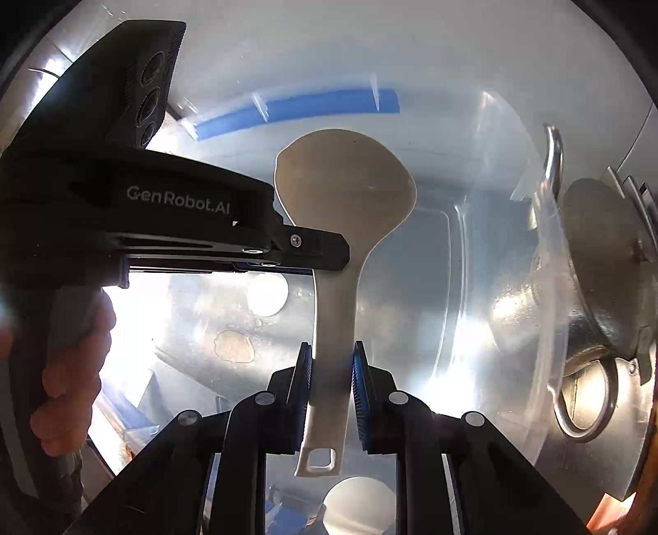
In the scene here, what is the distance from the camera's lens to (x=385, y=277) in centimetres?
24.7

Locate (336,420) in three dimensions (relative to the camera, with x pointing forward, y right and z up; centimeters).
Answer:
(11.0, 0.4, -6.9)

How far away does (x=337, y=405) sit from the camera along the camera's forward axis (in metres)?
0.11

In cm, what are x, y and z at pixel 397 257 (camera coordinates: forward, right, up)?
(24.7, 6.9, 2.0)

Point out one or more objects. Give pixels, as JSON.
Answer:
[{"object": "ring handle", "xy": [592, 395]}]

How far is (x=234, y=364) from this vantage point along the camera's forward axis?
0.894ft

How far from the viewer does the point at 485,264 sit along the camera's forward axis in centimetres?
21.4

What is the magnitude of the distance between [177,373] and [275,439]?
0.29 m

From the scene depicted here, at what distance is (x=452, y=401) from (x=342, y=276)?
0.594 ft

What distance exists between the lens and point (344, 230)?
127 mm

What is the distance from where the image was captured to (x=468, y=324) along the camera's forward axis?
0.21 m

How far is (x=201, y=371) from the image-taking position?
27.8 cm

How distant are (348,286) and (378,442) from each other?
0.07m

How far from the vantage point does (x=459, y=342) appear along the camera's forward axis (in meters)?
0.21

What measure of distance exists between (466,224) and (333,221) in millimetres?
170
